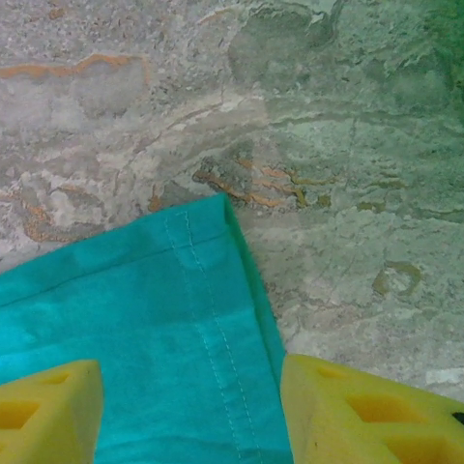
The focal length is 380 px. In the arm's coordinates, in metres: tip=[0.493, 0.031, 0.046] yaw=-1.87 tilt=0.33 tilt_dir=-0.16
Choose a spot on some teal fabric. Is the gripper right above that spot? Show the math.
Teal fabric: pixel (158, 297)
Going straight down, the gripper lands at: (195, 336)
Gap right in the picture ≈ -0.011 m
Gap up in the picture ≈ 0.013 m
Picture right, in the arm's axes = (cos(yaw), sin(yaw)) = (cos(-1.87), sin(-1.87)) = (-0.295, -0.956)
Picture up, in the arm's axes = (-sin(yaw), cos(yaw)) = (0.956, -0.295)
Move = gap right × picture right + gap up × picture up = -0.011 × (-0.295, -0.956) + 0.013 × (0.956, -0.295) = (0.016, 0.007) m
Target = tip + move = (0.493, 0.031) + (0.016, 0.007) = (0.509, 0.038) m
Length of the move = √(0.016² + 0.007²) = 0.017 m
Lined up (within 0.02 m)? 0.017 < 0.02, so yes
